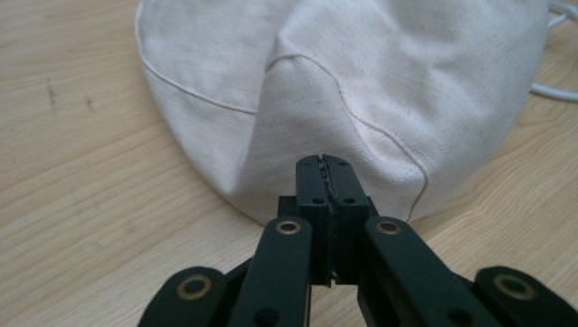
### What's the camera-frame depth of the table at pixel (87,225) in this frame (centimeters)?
15.0

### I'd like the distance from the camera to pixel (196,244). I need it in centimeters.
14.7

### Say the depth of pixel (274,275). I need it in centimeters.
5.7

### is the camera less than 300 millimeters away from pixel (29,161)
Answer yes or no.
Yes.

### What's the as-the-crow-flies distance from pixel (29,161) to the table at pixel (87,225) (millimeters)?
60

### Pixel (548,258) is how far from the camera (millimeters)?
152

